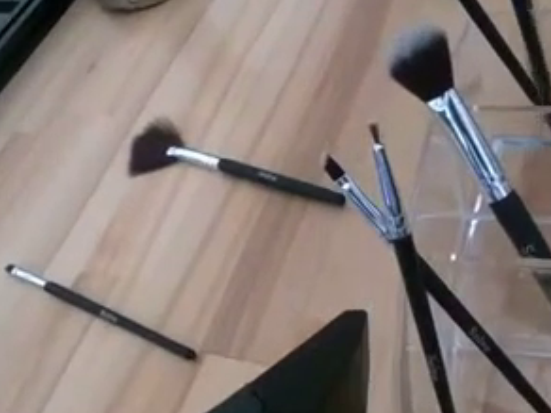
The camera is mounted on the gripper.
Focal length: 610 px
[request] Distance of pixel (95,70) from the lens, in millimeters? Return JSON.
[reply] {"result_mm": 476}
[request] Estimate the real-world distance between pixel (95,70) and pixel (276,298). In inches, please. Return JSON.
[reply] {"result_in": 10.0}
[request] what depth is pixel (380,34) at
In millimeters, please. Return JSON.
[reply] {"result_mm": 396}
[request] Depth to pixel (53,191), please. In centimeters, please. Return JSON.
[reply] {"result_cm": 41.3}
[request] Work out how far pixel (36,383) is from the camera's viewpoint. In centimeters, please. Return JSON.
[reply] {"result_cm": 32.9}
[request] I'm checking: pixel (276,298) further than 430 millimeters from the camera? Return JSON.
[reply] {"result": false}
